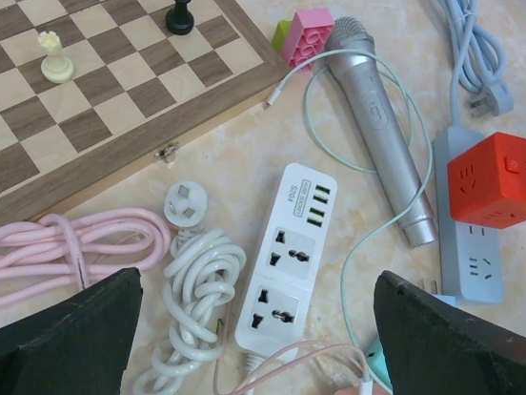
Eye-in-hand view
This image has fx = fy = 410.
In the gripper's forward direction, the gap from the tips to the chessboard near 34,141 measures 17.0cm.
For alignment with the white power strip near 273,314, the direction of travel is right.
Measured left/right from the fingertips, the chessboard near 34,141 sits 16.7cm left.
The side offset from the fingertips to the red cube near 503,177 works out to 19.6cm right.
